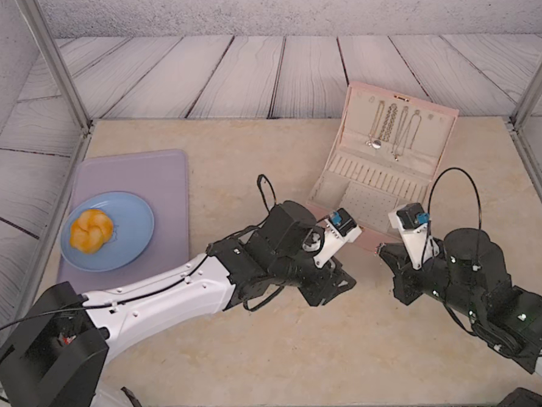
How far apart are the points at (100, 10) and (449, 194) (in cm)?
90.1
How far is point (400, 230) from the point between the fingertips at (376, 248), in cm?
10.7
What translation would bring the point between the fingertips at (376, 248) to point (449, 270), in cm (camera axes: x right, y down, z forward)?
6.1, -0.4, -16.5
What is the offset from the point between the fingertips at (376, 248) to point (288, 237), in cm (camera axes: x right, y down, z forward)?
-15.2, -4.4, -13.9
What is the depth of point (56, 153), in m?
1.139
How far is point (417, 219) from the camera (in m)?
0.661
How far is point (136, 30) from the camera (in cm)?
106.5
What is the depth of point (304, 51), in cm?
111.1
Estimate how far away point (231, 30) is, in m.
1.070
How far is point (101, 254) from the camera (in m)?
0.963
